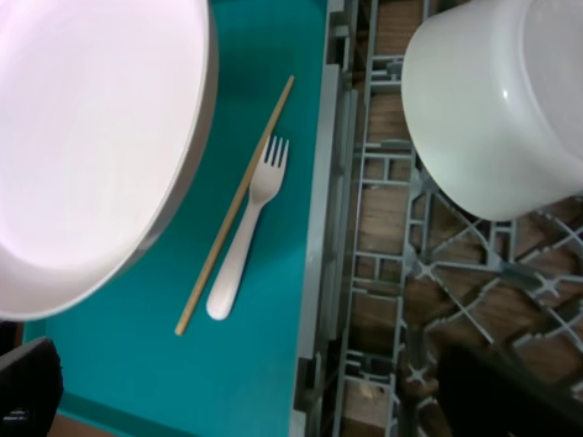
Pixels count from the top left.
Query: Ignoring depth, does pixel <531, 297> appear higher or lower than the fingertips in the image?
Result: higher
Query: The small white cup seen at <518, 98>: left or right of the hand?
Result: right
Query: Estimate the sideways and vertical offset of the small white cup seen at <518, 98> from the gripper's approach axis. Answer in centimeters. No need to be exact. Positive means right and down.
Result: [11, -5]
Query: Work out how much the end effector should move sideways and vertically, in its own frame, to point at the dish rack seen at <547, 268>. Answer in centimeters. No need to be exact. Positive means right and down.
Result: [19, 6]
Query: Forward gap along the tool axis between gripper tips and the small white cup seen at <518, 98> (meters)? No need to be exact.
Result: 0.10
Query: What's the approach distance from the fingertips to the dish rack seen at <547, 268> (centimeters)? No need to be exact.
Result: 14
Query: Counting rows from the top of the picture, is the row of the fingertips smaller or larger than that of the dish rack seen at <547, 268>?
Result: larger
